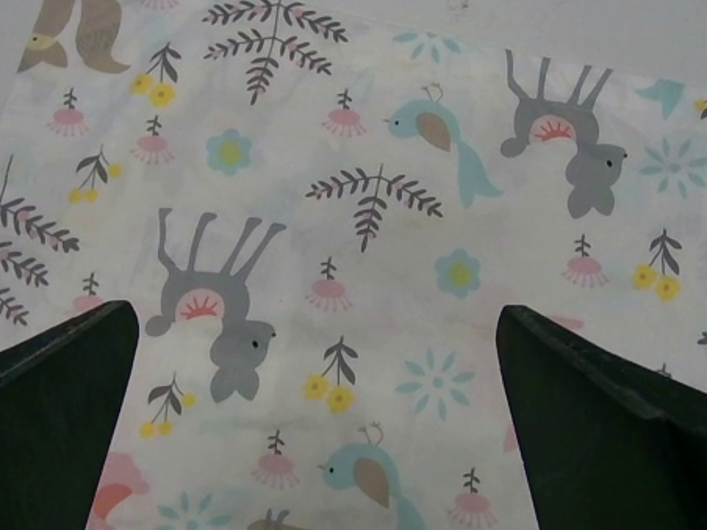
Seen from the camera, the placemat near column 362, row 174 lies at a depth of 0.35 m.
The point at column 604, row 257 and the placemat near column 362, row 174 are 0.14 m apart.
From the viewpoint of this photo, the point at column 394, row 430 is 0.32 m away.
Measured point to point, the point at column 394, row 430 and the point at column 190, row 275 are 0.14 m apart.
